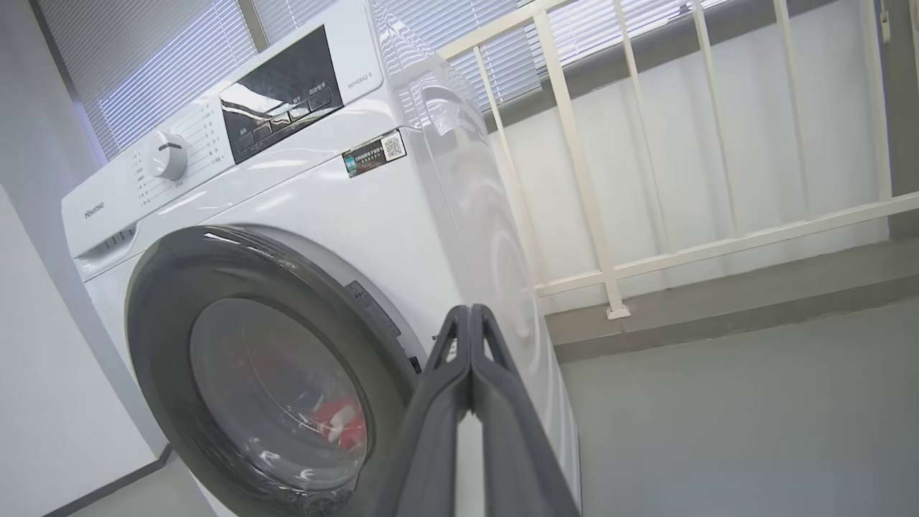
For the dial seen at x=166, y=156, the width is 4 cm.
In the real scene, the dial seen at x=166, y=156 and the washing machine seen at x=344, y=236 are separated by 21 cm, point to point.
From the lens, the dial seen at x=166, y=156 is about 37 cm away.
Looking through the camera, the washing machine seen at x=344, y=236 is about 36 cm away.
